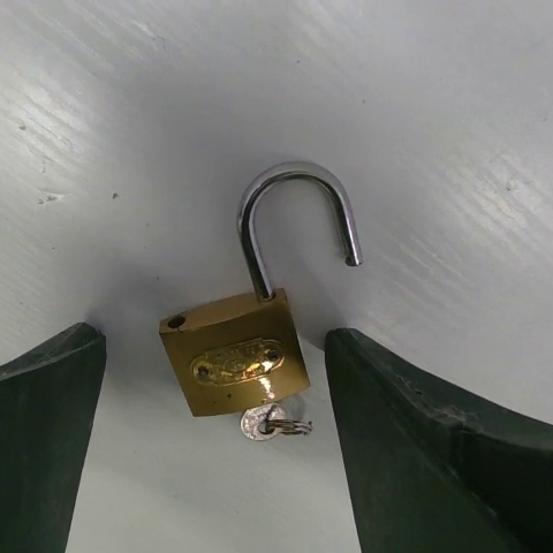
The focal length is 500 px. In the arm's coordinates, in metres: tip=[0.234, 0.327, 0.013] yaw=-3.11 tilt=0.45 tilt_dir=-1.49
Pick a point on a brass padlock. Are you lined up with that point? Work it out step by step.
Brass padlock: pixel (230, 342)
Where the gripper would land: (213, 334)
Gap right in the picture ≈ 0.005 m
Gap up in the picture ≈ 0.003 m
Picture right, in the arm's axes = (cos(yaw), sin(yaw)) = (cos(-3.11), sin(-3.11)) = (-1.000, -0.032)
Picture up, in the arm's axes = (-sin(yaw), cos(yaw)) = (0.032, -1.000)
Move = gap right × picture right + gap up × picture up = 0.005 × (-1.000, -0.032) + 0.003 × (0.032, -1.000) = (-0.005, -0.003) m
New position = tip + move = (0.234, 0.327) + (-0.005, -0.003) = (0.229, 0.324) m
Length of the move = √((-0.005)² + (-0.003)²) = 0.006 m
Lined up (within 0.02 m)? 0.006 < 0.02, so yes
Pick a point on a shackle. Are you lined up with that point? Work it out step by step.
Shackle: pixel (295, 169)
Where the gripper would land: (213, 334)
Gap right in the picture ≈ 0.022 m
Gap up in the picture ≈ 0.050 m
Picture right, in the arm's axes = (cos(yaw), sin(yaw)) = (cos(-3.11), sin(-3.11)) = (-1.000, -0.032)
Picture up, in the arm's axes = (-sin(yaw), cos(yaw)) = (0.032, -1.000)
Move = gap right × picture right + gap up × picture up = 0.022 × (-1.000, -0.032) + 0.050 × (0.032, -1.000) = (-0.020, -0.051) m
New position = tip + move = (0.234, 0.327) + (-0.020, -0.051) = (0.214, 0.276) m
Length of the move = √((-0.020)² + (-0.051)²) = 0.055 m
Lined up (within 0.02 m)? 0.055 ≥ 0.02, so no
